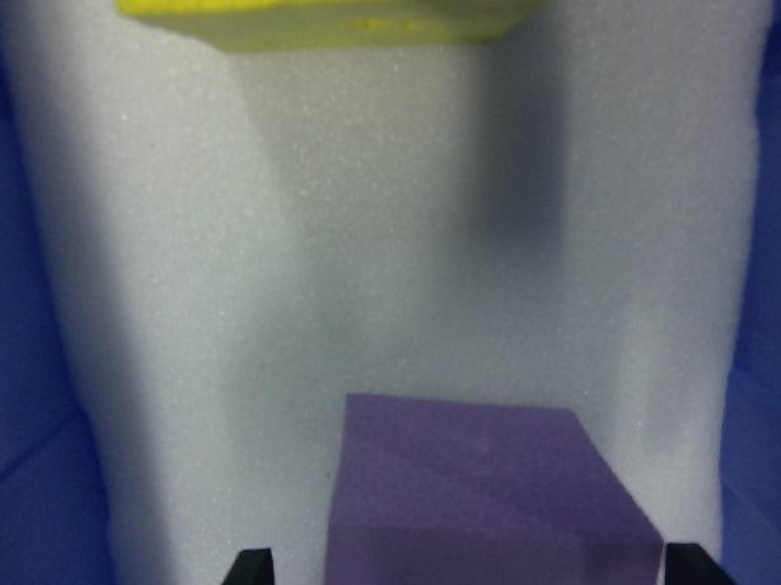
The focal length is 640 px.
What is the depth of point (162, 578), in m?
0.18
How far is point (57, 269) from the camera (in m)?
0.16
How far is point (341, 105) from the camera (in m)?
0.15
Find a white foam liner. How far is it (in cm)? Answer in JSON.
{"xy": [385, 276], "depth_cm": 16.2}
